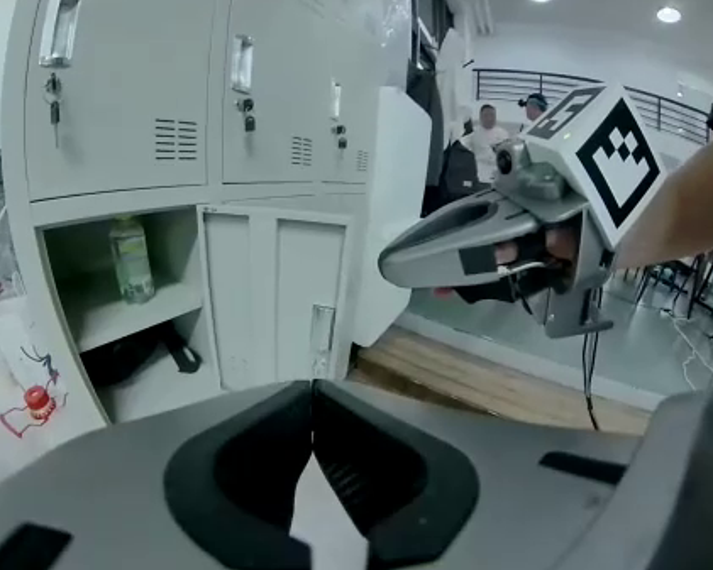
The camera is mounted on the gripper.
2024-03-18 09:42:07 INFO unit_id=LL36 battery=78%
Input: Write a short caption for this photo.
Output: Grippers beside metal lockers
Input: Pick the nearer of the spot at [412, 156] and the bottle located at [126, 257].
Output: the bottle located at [126, 257]
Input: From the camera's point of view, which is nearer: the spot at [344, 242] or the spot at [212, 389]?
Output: the spot at [344, 242]
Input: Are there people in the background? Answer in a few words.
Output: Yes, there are.
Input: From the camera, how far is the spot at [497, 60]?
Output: 433.8 centimetres
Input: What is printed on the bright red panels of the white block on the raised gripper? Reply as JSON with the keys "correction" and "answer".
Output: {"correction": "The panels on the block are black and white, not bright red.", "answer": "a blocky marker pattern"}
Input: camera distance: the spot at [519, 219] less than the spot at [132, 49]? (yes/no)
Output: yes
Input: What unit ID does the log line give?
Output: The log line gives the unit ID as LL36.
